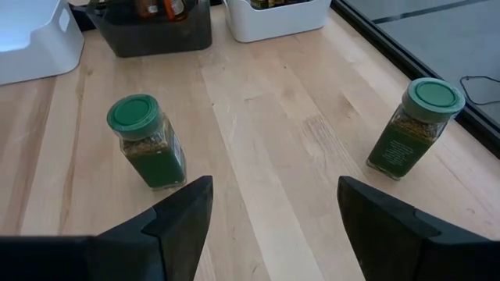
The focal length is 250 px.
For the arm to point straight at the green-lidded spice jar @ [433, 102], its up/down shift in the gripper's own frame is 1.3 cm up.
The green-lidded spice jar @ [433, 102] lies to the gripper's right.
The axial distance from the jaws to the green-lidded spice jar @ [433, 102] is 11.2 cm.
